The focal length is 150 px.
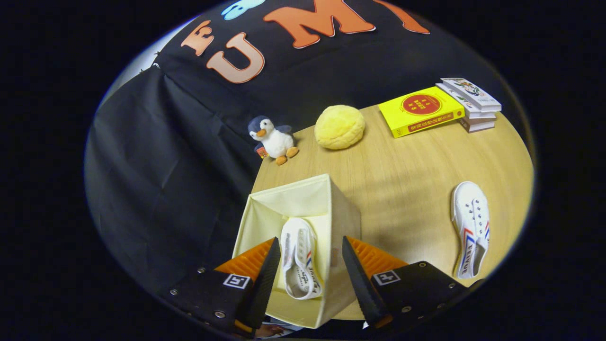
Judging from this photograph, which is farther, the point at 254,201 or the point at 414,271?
the point at 254,201

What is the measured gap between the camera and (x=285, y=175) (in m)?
0.545

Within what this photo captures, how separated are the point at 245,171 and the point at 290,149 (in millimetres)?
534

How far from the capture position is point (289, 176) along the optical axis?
0.530 m

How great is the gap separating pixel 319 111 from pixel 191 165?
0.767m

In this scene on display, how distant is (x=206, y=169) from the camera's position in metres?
0.773

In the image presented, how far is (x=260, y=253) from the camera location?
0.375 feet

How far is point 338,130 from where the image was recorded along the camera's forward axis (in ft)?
1.313

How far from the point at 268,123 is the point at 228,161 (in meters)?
0.524

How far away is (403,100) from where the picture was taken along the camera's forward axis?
38.2cm

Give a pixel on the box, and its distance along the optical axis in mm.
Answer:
[339, 208], 209 mm

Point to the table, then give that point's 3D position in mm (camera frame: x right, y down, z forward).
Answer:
(407, 175), at (232, -2, 312)

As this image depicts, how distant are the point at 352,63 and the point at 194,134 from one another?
90.8 cm

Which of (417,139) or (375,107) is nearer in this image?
(417,139)

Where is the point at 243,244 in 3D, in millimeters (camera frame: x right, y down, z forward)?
(-121, 146, 247)

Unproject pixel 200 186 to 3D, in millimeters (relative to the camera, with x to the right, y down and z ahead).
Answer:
(-609, 63, 731)

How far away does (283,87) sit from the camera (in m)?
0.584

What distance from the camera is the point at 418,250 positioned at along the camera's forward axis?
20.7 centimetres

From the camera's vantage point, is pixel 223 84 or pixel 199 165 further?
pixel 199 165
